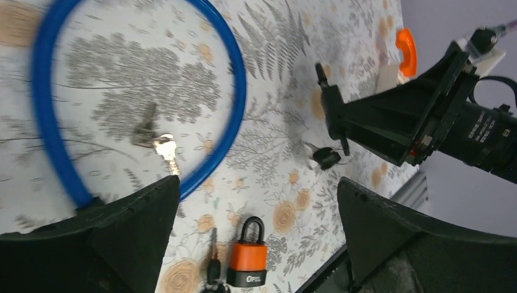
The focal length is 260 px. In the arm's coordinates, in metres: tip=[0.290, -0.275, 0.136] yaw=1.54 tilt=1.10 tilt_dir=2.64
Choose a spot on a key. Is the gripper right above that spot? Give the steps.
Key: pixel (164, 143)
Where the gripper would land: (168, 174)
Offset right in the image ≈ -0.005 m
Offset up in the image ≈ 0.028 m
Image right, in the arm's axes = (cos(yaw), sin(yaw)) = (cos(1.54), sin(1.54)) = (0.031, 1.000)
Image up, in the arm's axes = (-sin(yaw), cos(yaw)) = (-1.000, 0.031)
Move = offset right × image right + offset up × image up = -0.005 × (0.031, 1.000) + 0.028 × (-1.000, 0.031) = (-0.028, -0.004) m
Goal = tip + move = (0.290, -0.275) + (-0.028, -0.004) = (0.262, -0.279) m
Length of the move = √((-0.028)² + (-0.004)²) = 0.028 m
Lined up (within 0.02 m)? 0.028 ≥ 0.02, so no
